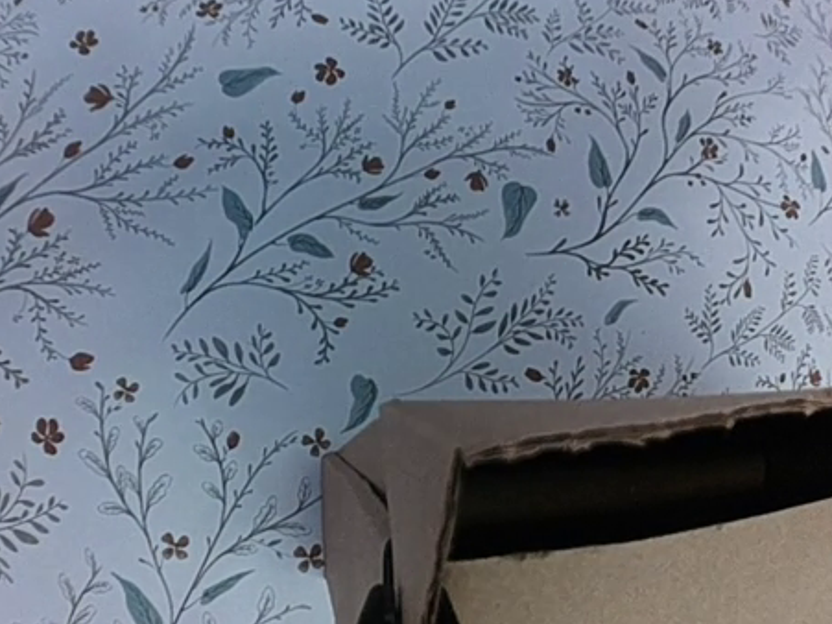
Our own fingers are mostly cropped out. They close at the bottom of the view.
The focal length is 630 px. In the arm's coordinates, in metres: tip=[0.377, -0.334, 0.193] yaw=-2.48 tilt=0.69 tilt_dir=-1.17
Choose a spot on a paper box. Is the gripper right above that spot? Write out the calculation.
Paper box: pixel (672, 571)
Spot straight below the gripper: (321, 498)
Offset right in the picture ≈ 0.055 m
Offset up in the picture ≈ 0.000 m
Picture right, in the arm's axes = (cos(yaw), sin(yaw)) = (cos(-2.48), sin(-2.48)) = (-0.789, -0.614)
Picture up, in the arm's axes = (-sin(yaw), cos(yaw)) = (0.614, -0.789)
Move = offset right × picture right + offset up × picture up = 0.055 × (-0.789, -0.614) + 0.000 × (0.614, -0.789) = (-0.043, -0.034) m
Target = tip + move = (0.377, -0.334) + (-0.043, -0.034) = (0.334, -0.368) m
Length of the move = √((-0.043)² + (-0.034)²) = 0.055 m
Lined up (within 0.02 m)? 0.055 ≥ 0.02, so no
